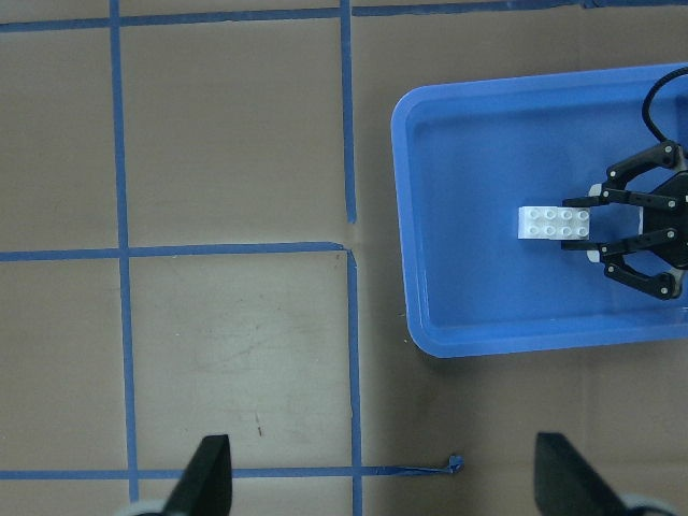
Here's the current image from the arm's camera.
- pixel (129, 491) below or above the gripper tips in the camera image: below
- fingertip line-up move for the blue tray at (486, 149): right 13 centimetres, then up 13 centimetres
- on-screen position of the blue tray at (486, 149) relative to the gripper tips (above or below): above
